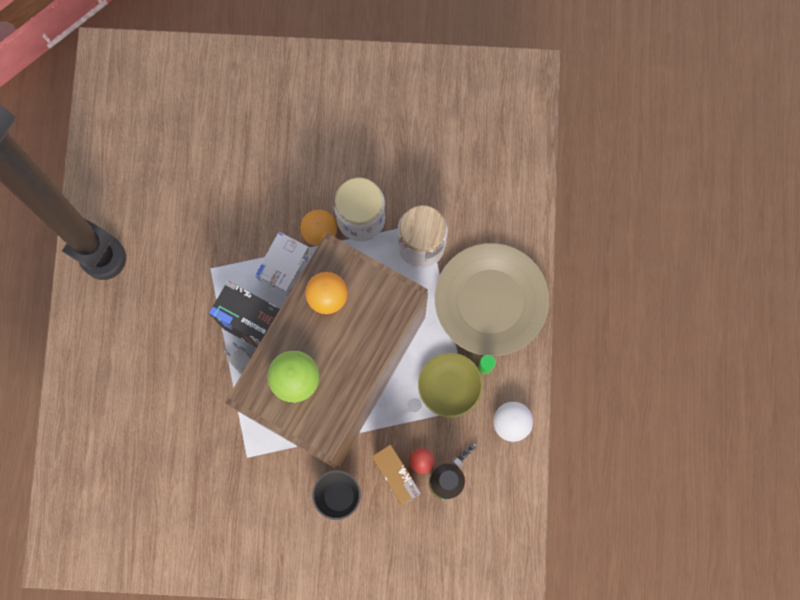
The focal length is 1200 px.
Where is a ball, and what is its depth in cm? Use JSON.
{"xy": [422, 460], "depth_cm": 200.6}
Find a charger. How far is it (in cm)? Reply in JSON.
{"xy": [238, 358], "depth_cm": 205.5}
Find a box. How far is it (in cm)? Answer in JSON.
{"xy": [396, 475], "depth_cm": 187.6}
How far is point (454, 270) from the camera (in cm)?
209.1
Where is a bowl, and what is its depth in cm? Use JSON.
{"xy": [450, 385], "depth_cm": 206.7}
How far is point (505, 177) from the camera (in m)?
2.138
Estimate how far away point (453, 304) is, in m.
2.089
